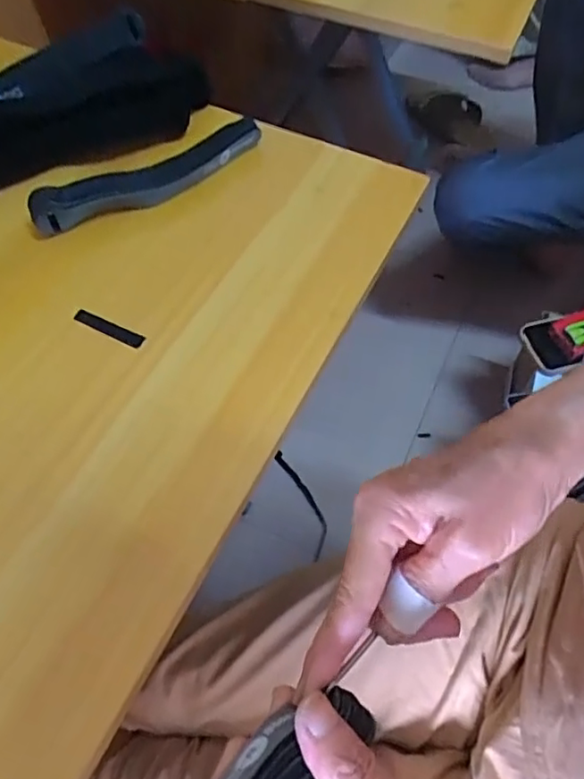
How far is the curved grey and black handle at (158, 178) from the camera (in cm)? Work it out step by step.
Edges: (31, 220), (259, 141)
Real size ≈ 18.6 cm
Apparent size = √((259 - 31)² + (220 - 141)²) = 241 px
Focal length ≈ 580 px
Depth = focal length · real size / apparent size = 580 · 18.6 / 241 = 44.8 cm
